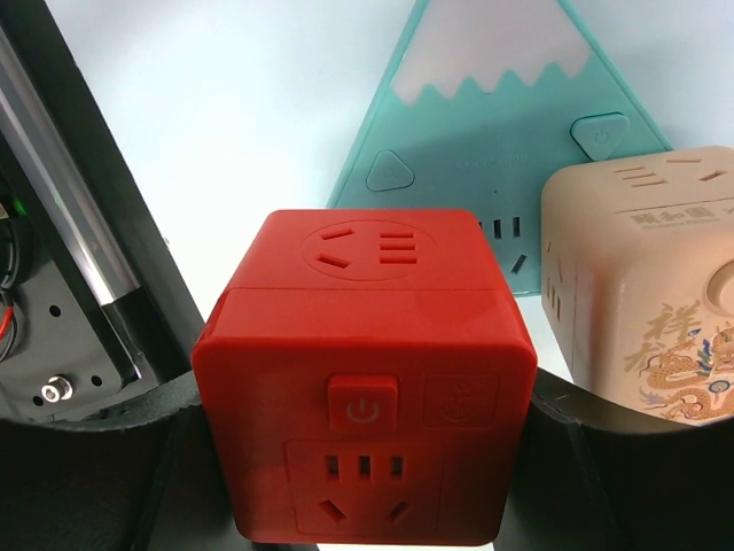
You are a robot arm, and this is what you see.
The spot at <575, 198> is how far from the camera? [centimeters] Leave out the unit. 14.1
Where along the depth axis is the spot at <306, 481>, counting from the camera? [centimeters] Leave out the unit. 8.9
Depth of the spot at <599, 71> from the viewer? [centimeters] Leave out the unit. 15.9
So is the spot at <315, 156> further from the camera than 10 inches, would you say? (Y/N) N
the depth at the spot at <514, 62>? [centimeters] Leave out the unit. 16.1
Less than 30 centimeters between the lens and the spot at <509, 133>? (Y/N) Y
